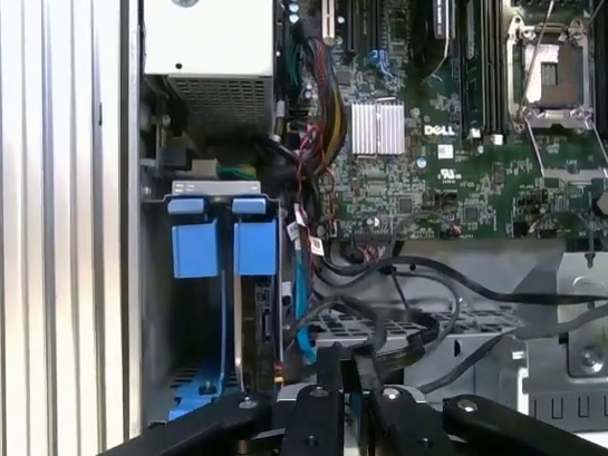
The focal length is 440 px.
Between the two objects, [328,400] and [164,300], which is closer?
[328,400]

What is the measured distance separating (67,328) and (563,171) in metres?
0.441

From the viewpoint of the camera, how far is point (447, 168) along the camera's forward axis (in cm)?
37.5

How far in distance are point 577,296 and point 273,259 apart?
211mm

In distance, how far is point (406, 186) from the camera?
37.1 centimetres

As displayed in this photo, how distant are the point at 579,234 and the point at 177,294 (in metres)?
0.341

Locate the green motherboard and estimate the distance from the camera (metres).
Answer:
(453, 168), 0.375 metres

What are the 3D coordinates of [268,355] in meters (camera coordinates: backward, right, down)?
(-0.229, -0.018, 0.066)

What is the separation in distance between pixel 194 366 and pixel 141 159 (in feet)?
0.485

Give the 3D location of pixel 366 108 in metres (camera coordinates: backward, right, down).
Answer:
(-0.361, 0.051, -0.098)

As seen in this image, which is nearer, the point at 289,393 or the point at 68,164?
the point at 289,393

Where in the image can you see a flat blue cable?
(304, 342)

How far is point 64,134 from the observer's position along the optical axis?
0.360 metres

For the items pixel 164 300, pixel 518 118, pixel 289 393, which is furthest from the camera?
pixel 518 118

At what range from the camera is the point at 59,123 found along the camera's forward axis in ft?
1.181

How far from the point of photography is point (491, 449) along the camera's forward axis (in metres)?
0.094

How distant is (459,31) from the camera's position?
366mm

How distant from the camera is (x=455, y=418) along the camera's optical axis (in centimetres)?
10.0

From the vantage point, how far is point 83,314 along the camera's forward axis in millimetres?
357
